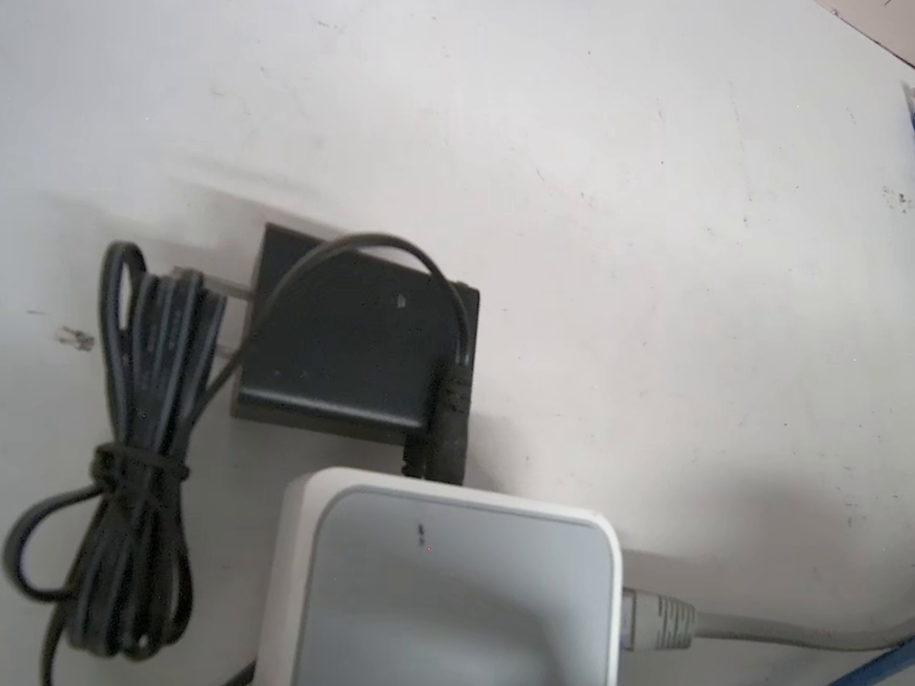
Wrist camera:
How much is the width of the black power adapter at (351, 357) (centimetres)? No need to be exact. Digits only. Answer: 4
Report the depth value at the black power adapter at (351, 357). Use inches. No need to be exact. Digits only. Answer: 4
